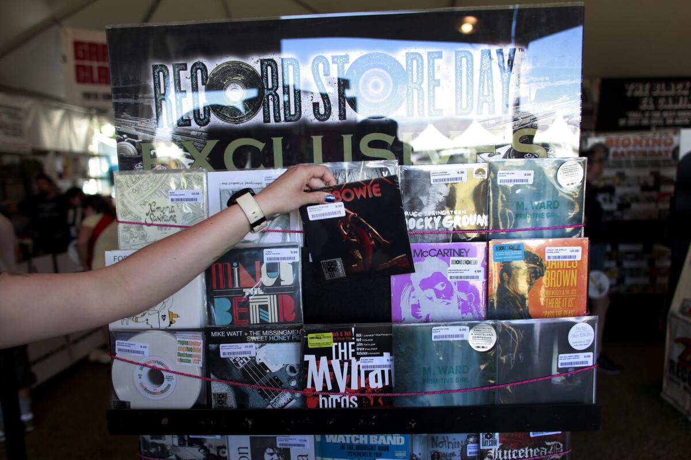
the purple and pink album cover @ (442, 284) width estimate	20.0 centimetres
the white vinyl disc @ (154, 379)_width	17.6 centimetres
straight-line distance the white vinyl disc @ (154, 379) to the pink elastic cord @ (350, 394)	37.7 centimetres
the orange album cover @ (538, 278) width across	18.9 centimetres
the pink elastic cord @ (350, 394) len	90.7 centimetres
